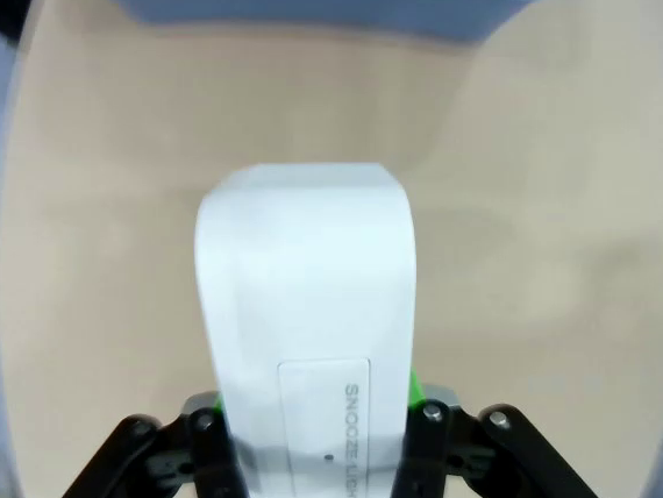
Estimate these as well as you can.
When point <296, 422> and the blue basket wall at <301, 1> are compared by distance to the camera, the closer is point <296, 422>.
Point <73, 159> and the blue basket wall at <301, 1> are 18.1 cm apart.
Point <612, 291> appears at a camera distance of 28.0 cm.
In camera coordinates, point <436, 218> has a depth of 26.6 cm.
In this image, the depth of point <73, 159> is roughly 24.6 cm.
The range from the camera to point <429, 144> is 26.2 cm.
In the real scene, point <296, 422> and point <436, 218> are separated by 19.5 cm, point to point.
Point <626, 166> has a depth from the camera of 27.5 cm.
